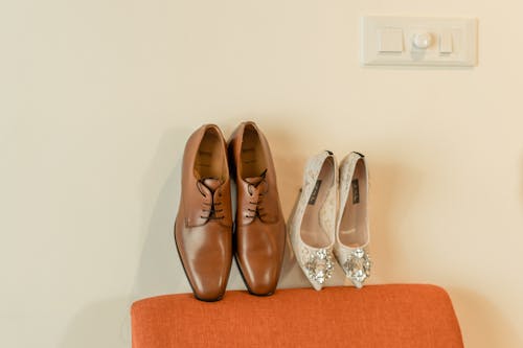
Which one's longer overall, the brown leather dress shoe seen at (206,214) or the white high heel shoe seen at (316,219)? In real life, the brown leather dress shoe.
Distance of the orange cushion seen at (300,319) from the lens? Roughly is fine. The camera is 5 feet from the orange cushion seen at (300,319).
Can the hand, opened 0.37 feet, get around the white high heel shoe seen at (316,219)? Yes
